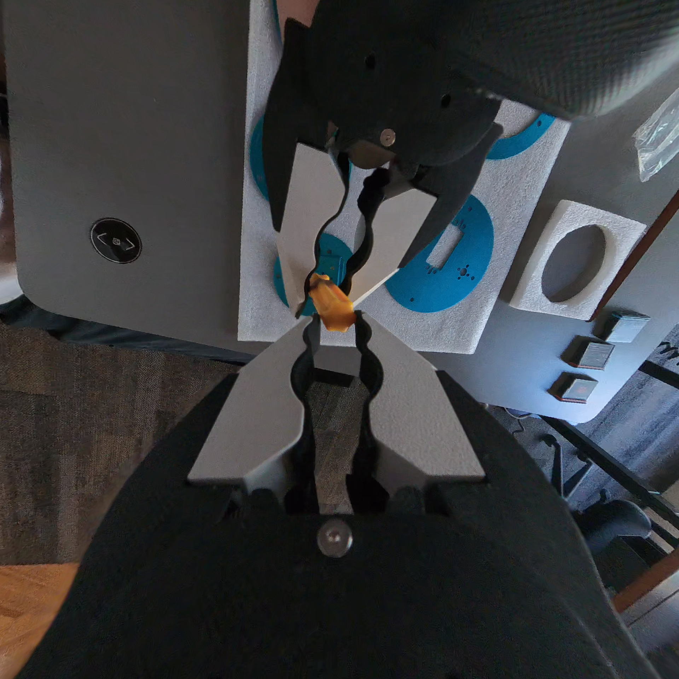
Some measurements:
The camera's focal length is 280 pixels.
Say the depth of the point at (622, 353). Measure in millimeters. 422
Has the point at (25, 249) got more than 96 mm of space between it and the camera? yep
the point at (406, 408) further than 100 mm from cam nope
Determine whether the point at (458, 414) is positioned at a distance of less than 200 mm from the camera. yep
For this image, determine the depth of the point at (648, 279). Measure in millimeters. 368
Depth to the point at (196, 174), please. Measure in millimeters. 220
